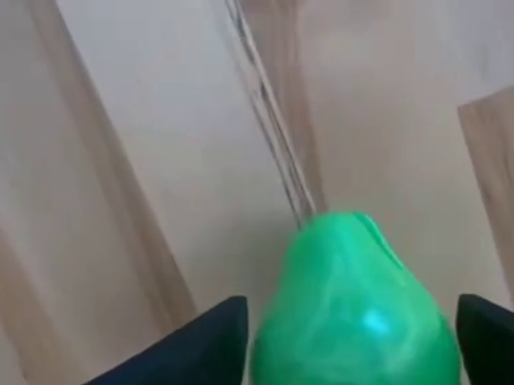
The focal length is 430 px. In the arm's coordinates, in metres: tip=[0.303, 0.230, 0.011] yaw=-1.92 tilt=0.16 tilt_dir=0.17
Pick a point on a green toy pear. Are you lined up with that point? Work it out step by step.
Green toy pear: pixel (357, 352)
Where the gripper would land: (354, 313)
Offset right in the picture ≈ -0.001 m
Offset up in the picture ≈ 0.002 m
Picture right, in the arm's axes = (cos(yaw), sin(yaw)) = (cos(-1.92), sin(-1.92)) = (-0.342, -0.940)
Picture up, in the arm's axes = (-sin(yaw), cos(yaw)) = (0.940, -0.342)
Move = offset right × picture right + offset up × picture up = -0.001 × (-0.342, -0.940) + 0.002 × (0.940, -0.342) = (0.002, 0.000) m
New position = tip + move = (0.303, 0.230) + (0.002, 0.000) = (0.305, 0.230) m
Distance to move = √(0.002² + 0.000²) = 0.002 m
Lined up (within 0.02 m)? 0.002 < 0.02, so yes
